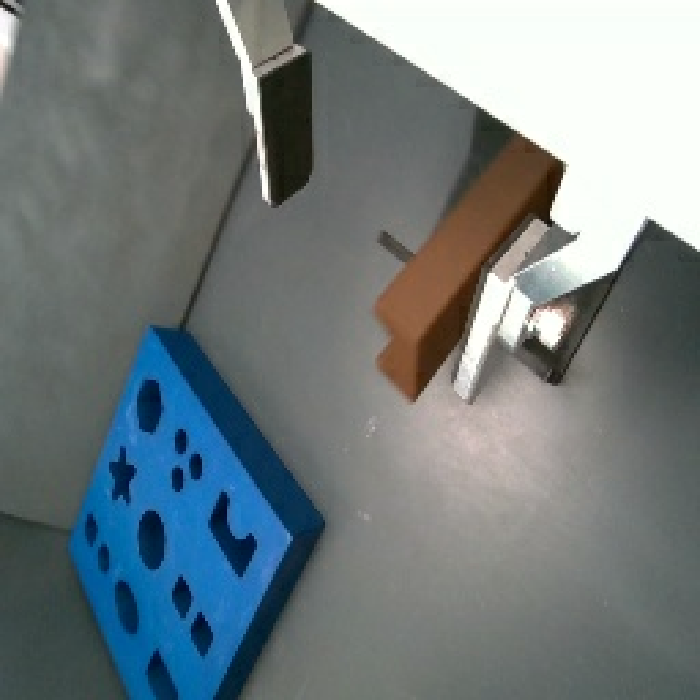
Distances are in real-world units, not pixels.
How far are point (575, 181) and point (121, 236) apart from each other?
442 mm

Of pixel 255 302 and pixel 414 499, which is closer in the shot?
pixel 414 499

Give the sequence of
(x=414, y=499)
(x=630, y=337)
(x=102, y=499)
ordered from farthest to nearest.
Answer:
(x=102, y=499) > (x=414, y=499) > (x=630, y=337)

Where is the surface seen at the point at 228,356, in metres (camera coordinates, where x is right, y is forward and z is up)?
(-0.117, 0.441, -0.003)

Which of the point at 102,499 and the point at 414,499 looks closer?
the point at 414,499

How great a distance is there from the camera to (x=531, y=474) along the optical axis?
29.0cm

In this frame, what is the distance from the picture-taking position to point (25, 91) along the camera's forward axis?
1.254 ft

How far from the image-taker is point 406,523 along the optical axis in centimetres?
33.5

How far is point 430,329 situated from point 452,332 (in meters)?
0.030

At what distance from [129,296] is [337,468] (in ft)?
0.866

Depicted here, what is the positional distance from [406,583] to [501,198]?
225 millimetres

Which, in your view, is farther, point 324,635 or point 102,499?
point 102,499

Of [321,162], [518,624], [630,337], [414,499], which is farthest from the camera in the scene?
[321,162]

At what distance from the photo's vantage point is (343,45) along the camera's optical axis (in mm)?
388

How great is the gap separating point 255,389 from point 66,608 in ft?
0.942

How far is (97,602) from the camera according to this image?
0.451 meters

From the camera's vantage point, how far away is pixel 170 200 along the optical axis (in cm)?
43.0

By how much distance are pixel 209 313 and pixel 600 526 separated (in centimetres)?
37.7

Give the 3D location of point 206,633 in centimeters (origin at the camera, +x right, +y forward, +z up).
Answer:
(-12.4, 38.9, -19.3)

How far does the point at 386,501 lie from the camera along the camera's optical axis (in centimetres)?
34.4

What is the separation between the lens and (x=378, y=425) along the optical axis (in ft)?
1.151

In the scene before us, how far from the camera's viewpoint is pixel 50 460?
486mm

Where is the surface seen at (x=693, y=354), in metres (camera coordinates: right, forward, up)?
(0.207, 0.250, 0.000)
